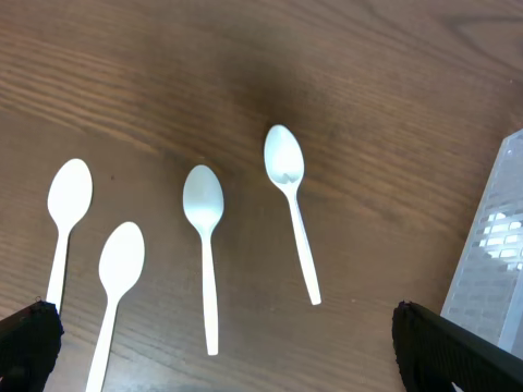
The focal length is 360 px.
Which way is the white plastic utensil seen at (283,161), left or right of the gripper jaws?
Right.
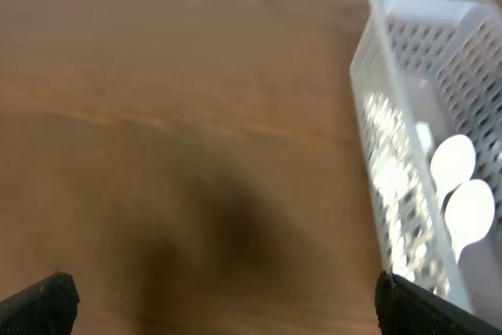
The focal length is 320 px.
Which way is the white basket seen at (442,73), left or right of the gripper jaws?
Right.
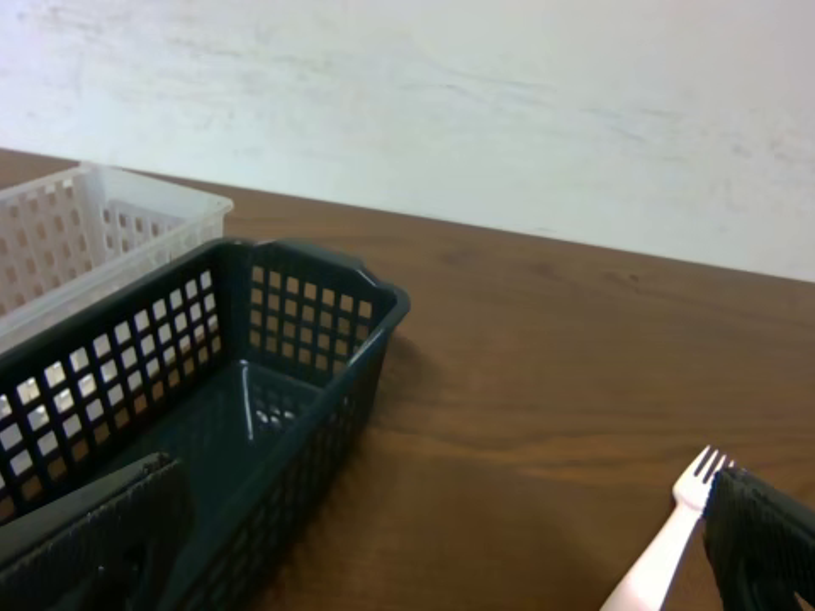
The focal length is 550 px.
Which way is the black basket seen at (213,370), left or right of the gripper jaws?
Left.
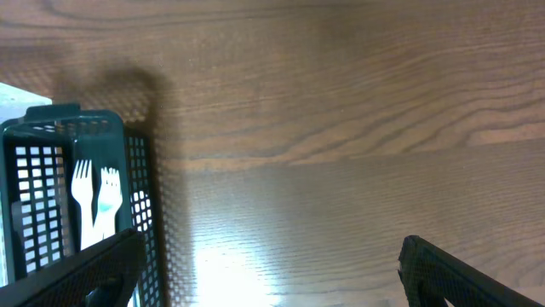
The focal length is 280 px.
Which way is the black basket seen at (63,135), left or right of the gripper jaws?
Left.
